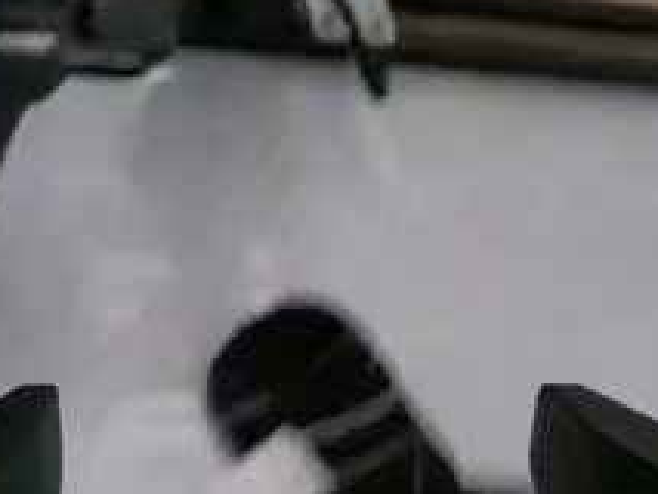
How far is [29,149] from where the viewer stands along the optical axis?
490 mm

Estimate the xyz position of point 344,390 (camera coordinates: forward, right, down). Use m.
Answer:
(0.430, 0.005, 0.061)

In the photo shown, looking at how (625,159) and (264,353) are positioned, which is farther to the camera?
(625,159)

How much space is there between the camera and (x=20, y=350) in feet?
1.357

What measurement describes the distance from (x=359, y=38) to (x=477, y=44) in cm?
8.5

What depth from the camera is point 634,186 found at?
1.920 feet

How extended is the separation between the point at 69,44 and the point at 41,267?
11.2cm

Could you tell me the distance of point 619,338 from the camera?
1.659 ft

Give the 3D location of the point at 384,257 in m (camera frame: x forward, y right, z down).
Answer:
(0.503, 0.025, 0.006)

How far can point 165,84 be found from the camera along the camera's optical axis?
0.546m

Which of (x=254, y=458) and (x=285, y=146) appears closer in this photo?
(x=254, y=458)

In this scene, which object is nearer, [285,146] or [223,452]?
[223,452]

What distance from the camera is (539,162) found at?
0.580m

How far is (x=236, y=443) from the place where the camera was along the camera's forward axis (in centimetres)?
41.1

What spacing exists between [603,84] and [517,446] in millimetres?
280

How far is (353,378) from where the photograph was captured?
0.433 meters

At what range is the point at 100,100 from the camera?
0.526m

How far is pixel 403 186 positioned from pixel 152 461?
215 millimetres

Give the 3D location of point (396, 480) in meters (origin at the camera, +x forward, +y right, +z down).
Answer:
(0.404, 0.026, 0.093)

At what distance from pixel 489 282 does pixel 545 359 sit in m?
0.048

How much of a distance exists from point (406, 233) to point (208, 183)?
10.3 centimetres
